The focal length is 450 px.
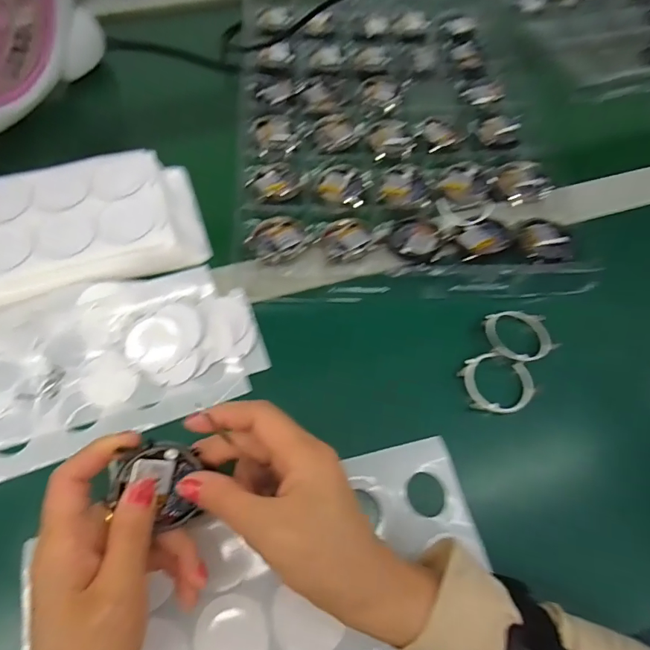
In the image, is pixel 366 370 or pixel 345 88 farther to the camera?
pixel 345 88

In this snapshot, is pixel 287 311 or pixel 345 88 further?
pixel 345 88

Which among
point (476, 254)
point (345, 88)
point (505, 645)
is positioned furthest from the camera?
point (345, 88)

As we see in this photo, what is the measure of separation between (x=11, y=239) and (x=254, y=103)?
0.265 metres

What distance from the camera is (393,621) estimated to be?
0.206 meters

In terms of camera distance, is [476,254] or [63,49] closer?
[476,254]

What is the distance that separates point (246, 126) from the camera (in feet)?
1.440

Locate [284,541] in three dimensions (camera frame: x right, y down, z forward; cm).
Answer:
(-1.9, 10.1, 20.8)

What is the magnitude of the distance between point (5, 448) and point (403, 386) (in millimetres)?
290

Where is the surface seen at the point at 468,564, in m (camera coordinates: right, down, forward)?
(0.073, 0.123, 0.234)

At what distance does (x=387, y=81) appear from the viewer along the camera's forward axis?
1.634ft

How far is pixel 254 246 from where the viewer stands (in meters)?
0.371

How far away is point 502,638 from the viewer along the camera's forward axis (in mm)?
217

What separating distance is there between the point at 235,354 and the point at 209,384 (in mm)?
30

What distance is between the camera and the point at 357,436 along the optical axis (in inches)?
14.32

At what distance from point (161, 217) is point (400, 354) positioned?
0.725 ft

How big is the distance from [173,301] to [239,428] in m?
0.160

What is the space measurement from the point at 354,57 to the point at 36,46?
0.333 metres

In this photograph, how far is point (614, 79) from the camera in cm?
52.0

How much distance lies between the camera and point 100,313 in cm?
33.1

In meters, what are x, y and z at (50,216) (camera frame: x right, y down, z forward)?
(-0.216, -0.085, 0.340)

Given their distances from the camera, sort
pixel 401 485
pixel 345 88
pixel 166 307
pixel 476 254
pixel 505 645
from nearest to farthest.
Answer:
pixel 505 645, pixel 401 485, pixel 166 307, pixel 476 254, pixel 345 88

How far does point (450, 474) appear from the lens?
1.009 feet
